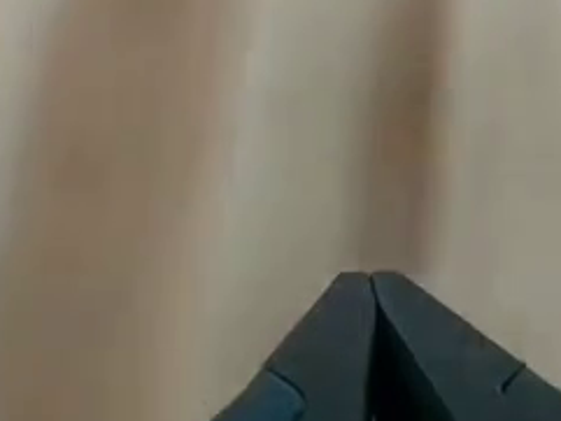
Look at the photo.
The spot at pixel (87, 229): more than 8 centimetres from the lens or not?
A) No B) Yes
B

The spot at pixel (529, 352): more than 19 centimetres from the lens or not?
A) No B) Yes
A

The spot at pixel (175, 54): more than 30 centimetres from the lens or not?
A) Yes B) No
B

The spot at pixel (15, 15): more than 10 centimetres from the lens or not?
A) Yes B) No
A

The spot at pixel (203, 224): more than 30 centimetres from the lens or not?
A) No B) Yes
A

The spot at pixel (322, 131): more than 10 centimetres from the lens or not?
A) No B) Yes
B

